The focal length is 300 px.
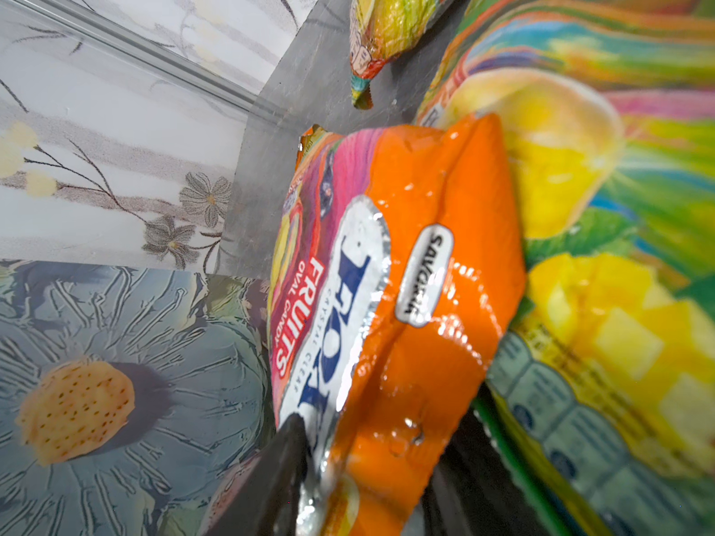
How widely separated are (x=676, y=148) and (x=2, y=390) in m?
0.20

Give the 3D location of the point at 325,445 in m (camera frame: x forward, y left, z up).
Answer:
(0.078, 0.008, -0.042)

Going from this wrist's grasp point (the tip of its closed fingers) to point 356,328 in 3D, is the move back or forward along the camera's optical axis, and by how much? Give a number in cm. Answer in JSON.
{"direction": "back", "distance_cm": 2.1}

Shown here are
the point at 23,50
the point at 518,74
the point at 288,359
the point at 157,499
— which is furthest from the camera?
the point at 23,50

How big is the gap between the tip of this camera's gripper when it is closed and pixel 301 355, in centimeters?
2.8

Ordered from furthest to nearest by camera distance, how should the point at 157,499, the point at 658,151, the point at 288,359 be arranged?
1. the point at 157,499
2. the point at 288,359
3. the point at 658,151

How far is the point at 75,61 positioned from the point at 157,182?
203 mm

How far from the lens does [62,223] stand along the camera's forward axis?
48.7 cm

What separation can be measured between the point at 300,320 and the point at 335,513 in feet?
0.18

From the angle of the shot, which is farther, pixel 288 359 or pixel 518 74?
pixel 288 359

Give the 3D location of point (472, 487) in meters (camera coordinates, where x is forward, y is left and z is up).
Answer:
(0.066, -0.024, -0.044)

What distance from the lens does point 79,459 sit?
0.12 meters

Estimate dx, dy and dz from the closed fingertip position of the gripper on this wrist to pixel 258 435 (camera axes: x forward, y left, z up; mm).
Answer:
(92, 61, -48)

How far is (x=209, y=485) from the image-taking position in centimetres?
16.1

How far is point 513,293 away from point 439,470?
0.05m

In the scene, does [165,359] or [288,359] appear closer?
[288,359]

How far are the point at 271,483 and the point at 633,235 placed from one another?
83mm

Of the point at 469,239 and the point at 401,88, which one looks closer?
the point at 469,239

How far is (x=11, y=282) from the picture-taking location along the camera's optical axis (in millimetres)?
130

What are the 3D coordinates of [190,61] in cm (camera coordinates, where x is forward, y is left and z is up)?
(53.6, 30.4, 35.0)

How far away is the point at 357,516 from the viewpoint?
7.6cm

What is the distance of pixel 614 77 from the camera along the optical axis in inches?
2.07

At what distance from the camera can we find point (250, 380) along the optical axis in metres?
0.19

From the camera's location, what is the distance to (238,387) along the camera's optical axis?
0.18 m

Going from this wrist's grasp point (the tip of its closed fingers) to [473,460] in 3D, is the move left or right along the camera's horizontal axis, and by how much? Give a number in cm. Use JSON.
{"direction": "right", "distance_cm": 2.6}

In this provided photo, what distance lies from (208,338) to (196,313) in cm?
1.5

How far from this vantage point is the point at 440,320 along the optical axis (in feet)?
0.21
